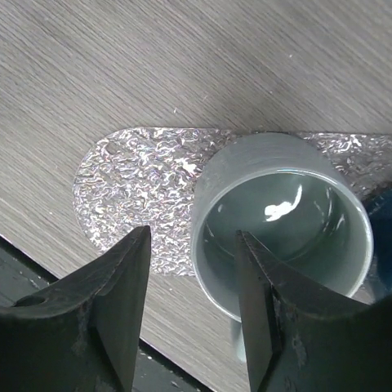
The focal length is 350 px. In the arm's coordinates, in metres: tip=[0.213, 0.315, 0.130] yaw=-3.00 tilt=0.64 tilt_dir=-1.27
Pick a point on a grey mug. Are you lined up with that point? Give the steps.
Grey mug: pixel (282, 216)
Spot straight below the gripper: (196, 219)
Error right in the image ≈ 0.051 m
Error up in the image ≈ -0.023 m
Image right, in the arm's axes = (cos(yaw), sin(yaw)) = (cos(-3.00), sin(-3.00)) = (-0.990, -0.141)
Image up, in the arm's axes = (-sin(yaw), cos(yaw)) = (0.141, -0.990)
Move = error right · image right + error up · image up = 0.051 · (-0.990, -0.141) + (-0.023) · (0.141, -0.990) = (-0.054, 0.016) m
Goal = tip + move = (0.213, 0.315) + (-0.054, 0.016) = (0.159, 0.331) m
Length of the move = √((-0.054)² + 0.016²) = 0.056 m
Lined up (within 0.02 m)? 0.056 ≥ 0.02, so no
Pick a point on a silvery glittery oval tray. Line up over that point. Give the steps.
Silvery glittery oval tray: pixel (131, 175)
Spot straight below the gripper: (196, 219)
Error right in the image ≈ -0.061 m
Error up in the image ≈ 0.003 m
Image right, in the arm's axes = (cos(yaw), sin(yaw)) = (cos(-3.00), sin(-3.00)) = (-0.990, -0.141)
Image up, in the arm's axes = (-sin(yaw), cos(yaw)) = (0.141, -0.990)
Move = error right · image right + error up · image up = -0.061 · (-0.990, -0.141) + 0.003 · (0.141, -0.990) = (0.061, 0.006) m
Goal = tip + move = (0.213, 0.315) + (0.061, 0.006) = (0.274, 0.321) m
Length of the move = √(0.061² + 0.006²) = 0.061 m
Already lined up (within 0.02 m)? 0.061 ≥ 0.02, so no
